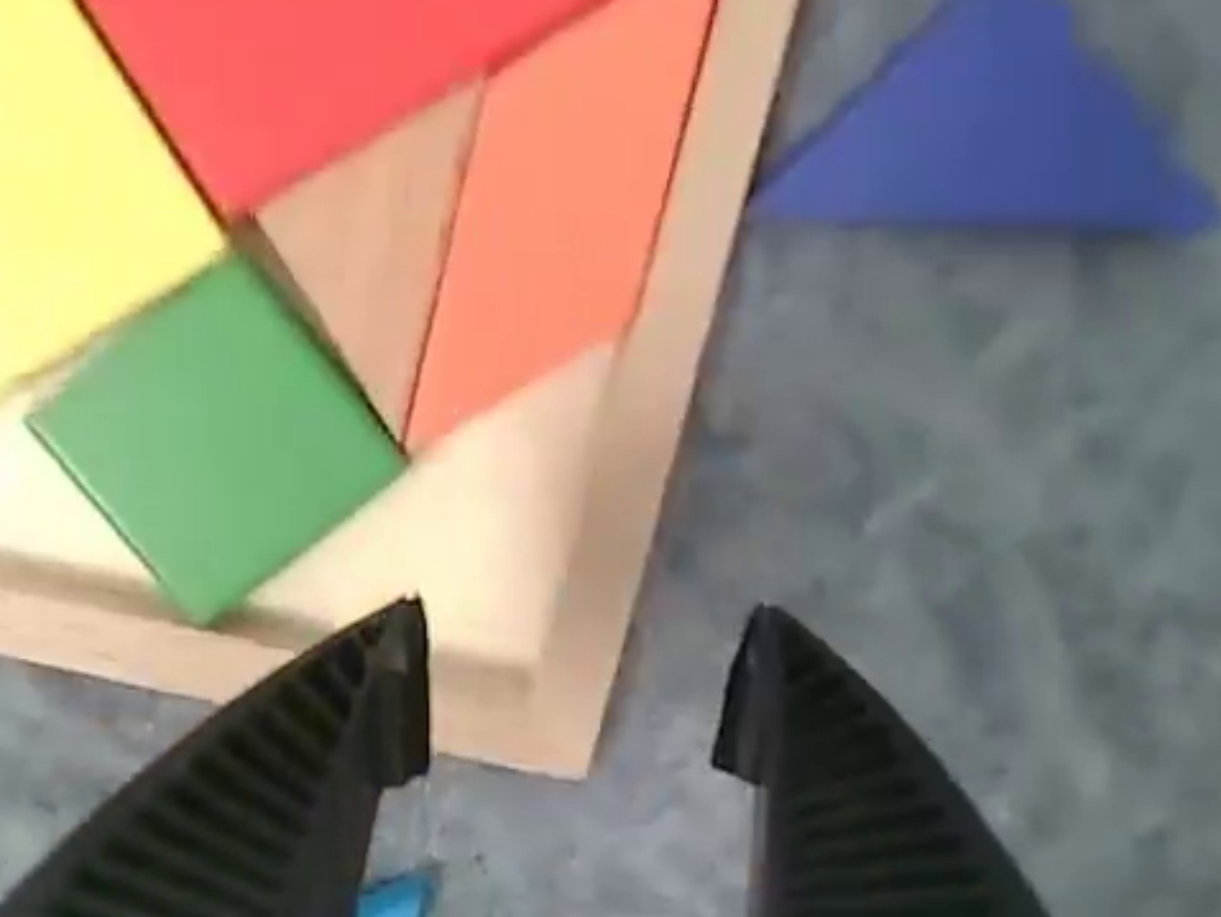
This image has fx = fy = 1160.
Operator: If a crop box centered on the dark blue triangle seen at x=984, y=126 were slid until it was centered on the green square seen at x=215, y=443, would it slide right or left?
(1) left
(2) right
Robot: 1
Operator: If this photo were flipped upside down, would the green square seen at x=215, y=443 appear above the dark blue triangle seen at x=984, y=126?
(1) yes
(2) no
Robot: 1
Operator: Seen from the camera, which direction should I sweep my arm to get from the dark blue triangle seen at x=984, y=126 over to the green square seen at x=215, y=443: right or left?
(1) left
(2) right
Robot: 1
